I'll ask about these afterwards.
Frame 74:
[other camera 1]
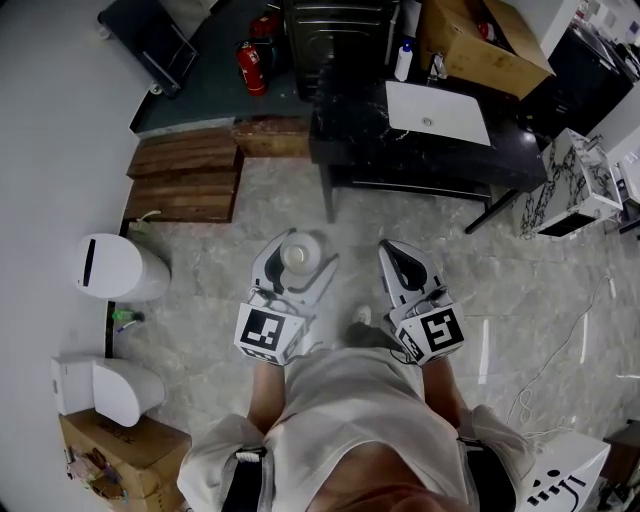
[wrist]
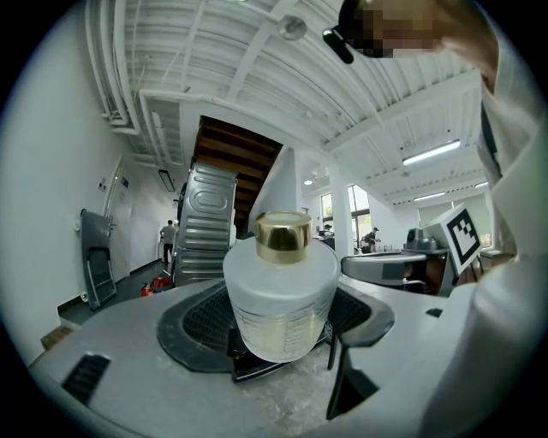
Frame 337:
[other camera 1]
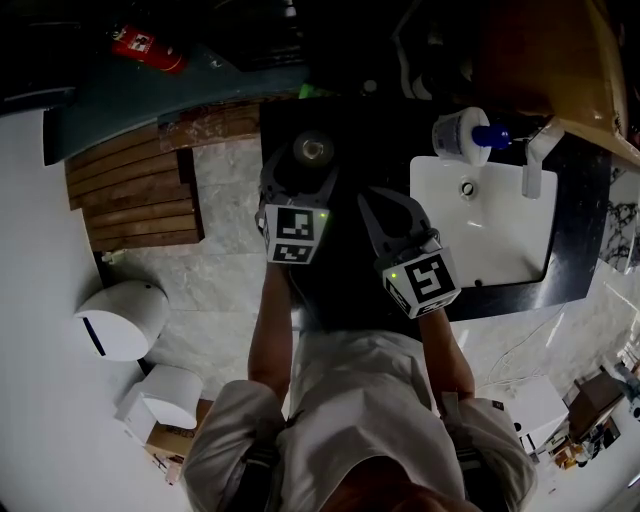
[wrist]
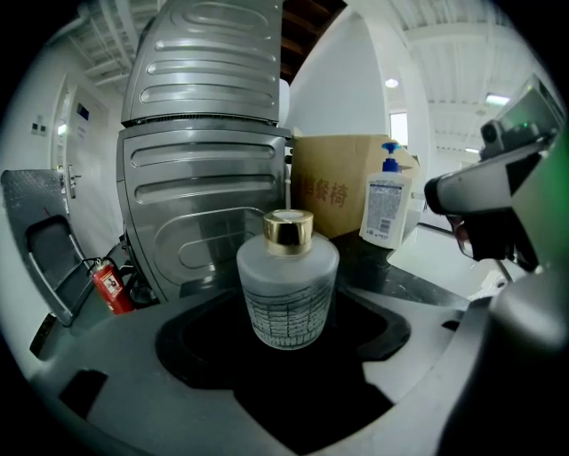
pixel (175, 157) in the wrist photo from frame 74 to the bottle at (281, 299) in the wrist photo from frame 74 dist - 3.31 meters
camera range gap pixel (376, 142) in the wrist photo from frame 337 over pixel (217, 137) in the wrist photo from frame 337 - 0.05 meters
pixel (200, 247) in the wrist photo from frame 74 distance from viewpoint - 1.04 meters
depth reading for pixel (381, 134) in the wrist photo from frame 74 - 1.54 meters
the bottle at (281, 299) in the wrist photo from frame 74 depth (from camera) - 0.06 meters
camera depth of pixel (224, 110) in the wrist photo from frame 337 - 0.28 meters
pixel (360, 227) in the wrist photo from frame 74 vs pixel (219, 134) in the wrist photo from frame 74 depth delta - 4.83 meters
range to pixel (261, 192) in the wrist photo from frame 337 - 0.42 meters
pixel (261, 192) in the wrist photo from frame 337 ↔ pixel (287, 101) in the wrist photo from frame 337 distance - 1.79 meters
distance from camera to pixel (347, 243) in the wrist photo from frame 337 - 0.27 meters
